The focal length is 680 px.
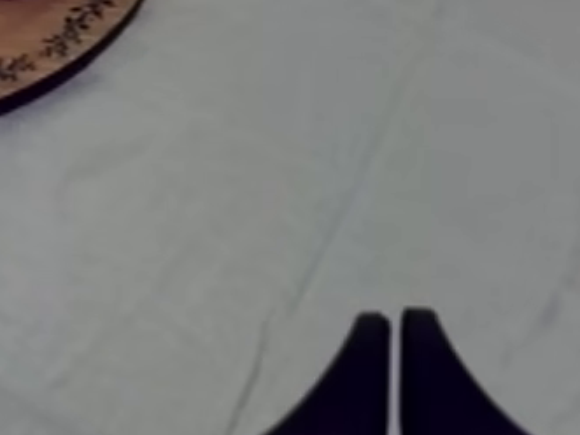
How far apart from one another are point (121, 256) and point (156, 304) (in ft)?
0.102

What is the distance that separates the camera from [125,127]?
0.363 metres

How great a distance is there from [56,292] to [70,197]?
0.055m

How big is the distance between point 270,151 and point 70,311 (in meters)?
0.136

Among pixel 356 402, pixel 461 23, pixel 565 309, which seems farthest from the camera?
pixel 461 23

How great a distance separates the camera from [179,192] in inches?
13.32

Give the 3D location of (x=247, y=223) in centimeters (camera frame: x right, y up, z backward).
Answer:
(-2.0, -0.3, -32.9)

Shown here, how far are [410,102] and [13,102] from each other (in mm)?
234

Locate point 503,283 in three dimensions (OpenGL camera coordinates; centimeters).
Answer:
(10.3, -3.3, -31.9)

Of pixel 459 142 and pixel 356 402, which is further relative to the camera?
pixel 459 142

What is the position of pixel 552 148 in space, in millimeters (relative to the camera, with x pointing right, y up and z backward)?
(158, 42, -389)

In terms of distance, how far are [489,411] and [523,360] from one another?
23.5 centimetres

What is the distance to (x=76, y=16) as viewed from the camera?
0.402 metres

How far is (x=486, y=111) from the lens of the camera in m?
0.402

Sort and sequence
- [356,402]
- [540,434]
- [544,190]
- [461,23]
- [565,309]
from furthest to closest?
[461,23], [544,190], [565,309], [540,434], [356,402]

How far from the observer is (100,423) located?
0.257 m

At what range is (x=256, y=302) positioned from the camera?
30.1 cm

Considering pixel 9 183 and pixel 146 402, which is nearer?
pixel 146 402

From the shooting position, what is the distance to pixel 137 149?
1.159 ft

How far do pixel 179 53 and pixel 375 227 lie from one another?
6.57 inches

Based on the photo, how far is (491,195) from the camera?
1.171 feet

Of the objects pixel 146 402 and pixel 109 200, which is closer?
pixel 146 402

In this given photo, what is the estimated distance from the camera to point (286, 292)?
30.6cm
